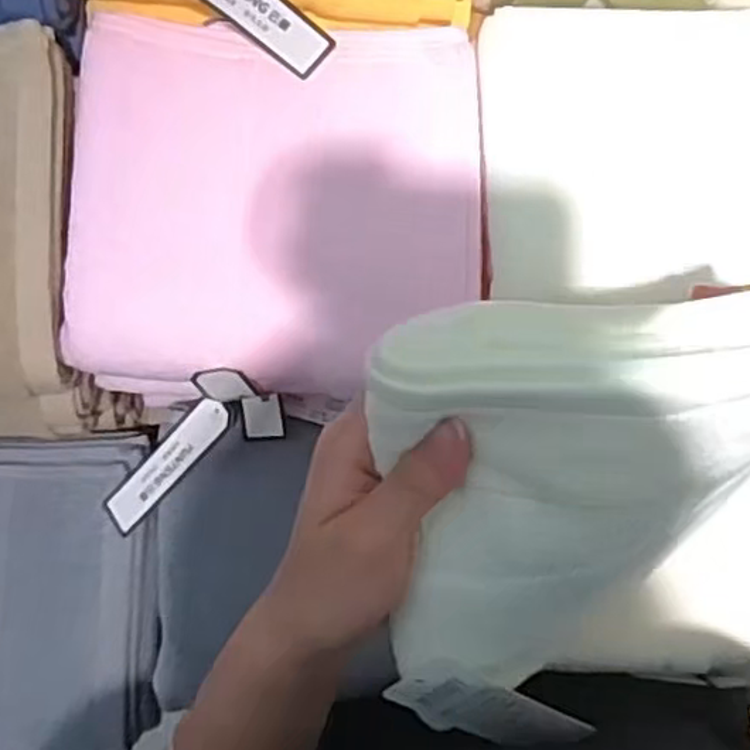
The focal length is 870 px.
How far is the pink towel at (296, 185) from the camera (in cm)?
42.0
